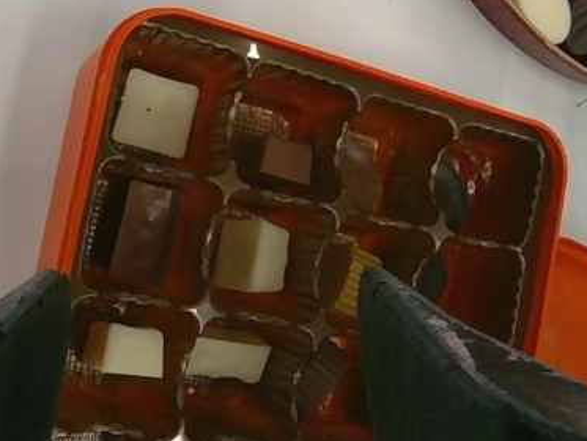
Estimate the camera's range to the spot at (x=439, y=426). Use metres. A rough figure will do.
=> ~0.10 m.
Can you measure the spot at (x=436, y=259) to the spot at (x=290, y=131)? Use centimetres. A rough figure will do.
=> ~8 cm.
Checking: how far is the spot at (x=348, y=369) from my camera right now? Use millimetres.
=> ~258 mm.
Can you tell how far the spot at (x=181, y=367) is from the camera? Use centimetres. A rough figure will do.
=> ~22 cm.
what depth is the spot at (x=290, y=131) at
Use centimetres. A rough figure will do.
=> ~25 cm.
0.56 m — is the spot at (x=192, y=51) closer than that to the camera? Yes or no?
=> Yes.
